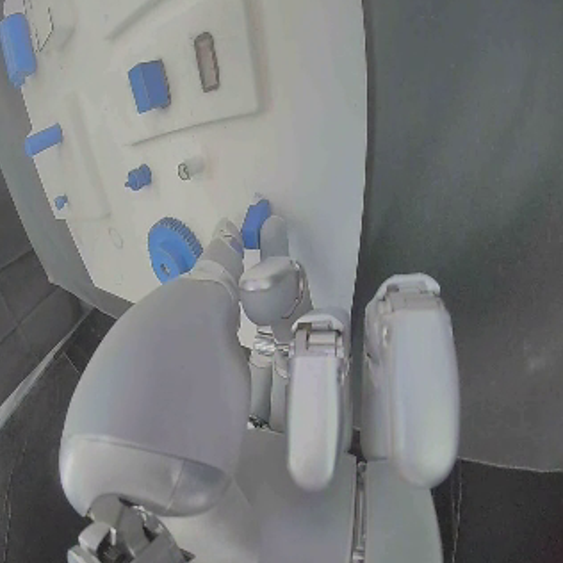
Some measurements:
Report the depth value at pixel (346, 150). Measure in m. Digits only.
0.114
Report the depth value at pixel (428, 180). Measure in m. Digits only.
0.113
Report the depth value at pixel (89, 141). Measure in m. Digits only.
0.164
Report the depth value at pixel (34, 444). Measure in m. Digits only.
0.489
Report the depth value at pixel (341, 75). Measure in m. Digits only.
0.097
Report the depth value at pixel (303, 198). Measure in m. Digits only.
0.136
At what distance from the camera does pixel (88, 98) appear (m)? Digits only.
0.139
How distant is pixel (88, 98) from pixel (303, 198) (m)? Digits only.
0.195
